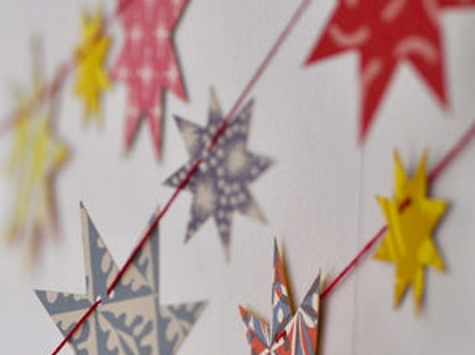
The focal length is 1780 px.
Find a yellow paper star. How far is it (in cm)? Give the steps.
Position in the image: (34, 168)
Opposite edges: (29, 266), (37, 66)
Size in the image = √((37 − 29)² + (266 − 66)²) = 200 px
True size ≈ 8.7 cm
Distance = focal length × true size ÷ size in the image = 1780 × 8.7 ÷ 200 = 77.4 cm
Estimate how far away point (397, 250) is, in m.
0.550
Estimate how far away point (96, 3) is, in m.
0.731
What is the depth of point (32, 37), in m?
0.774
